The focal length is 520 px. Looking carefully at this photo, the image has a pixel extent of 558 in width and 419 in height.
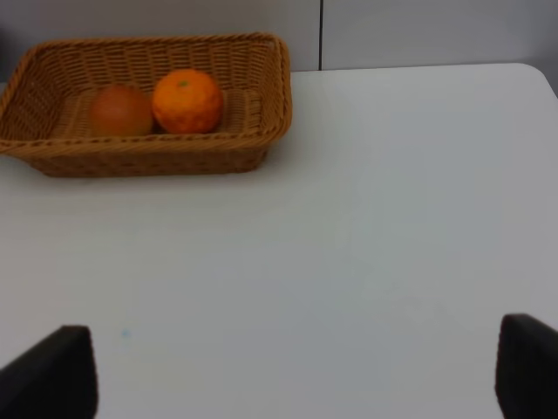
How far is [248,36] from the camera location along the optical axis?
24.00 inches

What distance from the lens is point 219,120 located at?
1.862 feet

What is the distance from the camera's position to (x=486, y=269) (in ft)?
1.486

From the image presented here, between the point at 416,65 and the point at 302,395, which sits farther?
the point at 416,65

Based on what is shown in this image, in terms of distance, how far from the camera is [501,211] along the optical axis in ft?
1.631

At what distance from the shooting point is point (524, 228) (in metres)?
0.482

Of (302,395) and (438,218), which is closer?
(302,395)

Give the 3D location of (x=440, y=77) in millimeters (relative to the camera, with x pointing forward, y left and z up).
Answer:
(655, -202, 168)

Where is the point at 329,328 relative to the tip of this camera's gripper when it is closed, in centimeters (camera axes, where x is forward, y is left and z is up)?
(30.0, -3.6, -6.1)

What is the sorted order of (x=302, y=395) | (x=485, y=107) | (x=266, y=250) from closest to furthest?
(x=302, y=395) < (x=266, y=250) < (x=485, y=107)

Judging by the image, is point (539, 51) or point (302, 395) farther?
point (539, 51)

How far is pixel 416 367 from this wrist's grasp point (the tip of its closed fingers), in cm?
30.4

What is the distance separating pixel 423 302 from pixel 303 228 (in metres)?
0.127

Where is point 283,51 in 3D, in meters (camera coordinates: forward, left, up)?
(0.586, -0.007, 0.180)

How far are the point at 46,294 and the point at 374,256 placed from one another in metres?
0.287

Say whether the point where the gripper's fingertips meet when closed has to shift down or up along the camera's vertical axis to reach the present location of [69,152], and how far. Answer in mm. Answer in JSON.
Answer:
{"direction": "up", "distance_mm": 86}

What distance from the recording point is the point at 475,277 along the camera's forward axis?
17.63 inches

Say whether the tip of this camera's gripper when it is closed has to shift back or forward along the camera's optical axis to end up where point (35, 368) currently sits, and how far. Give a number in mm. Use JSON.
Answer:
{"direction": "back", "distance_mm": 24}

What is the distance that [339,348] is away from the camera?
1.337 feet

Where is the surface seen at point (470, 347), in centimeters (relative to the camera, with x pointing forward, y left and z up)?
(40.3, -14.6, -10.2)

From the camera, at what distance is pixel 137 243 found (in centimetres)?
49.2

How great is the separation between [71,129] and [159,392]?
1.113 ft

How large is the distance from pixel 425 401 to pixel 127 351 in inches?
8.94

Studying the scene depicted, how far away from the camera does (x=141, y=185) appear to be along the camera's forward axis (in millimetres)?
545

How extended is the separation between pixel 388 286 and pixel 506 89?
1.085 feet

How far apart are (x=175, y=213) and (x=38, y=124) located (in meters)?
0.197

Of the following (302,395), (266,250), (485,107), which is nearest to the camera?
(302,395)
